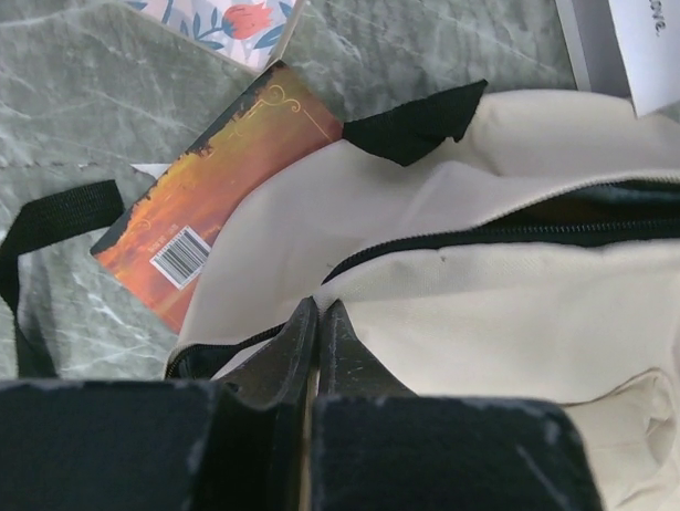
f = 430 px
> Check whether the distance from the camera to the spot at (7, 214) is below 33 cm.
yes
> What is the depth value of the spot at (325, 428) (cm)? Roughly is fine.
3 cm
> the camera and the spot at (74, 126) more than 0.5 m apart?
no
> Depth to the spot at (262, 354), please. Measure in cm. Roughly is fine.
9 cm
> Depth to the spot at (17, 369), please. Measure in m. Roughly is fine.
0.28 m
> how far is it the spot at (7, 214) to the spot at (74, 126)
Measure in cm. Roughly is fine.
7 cm
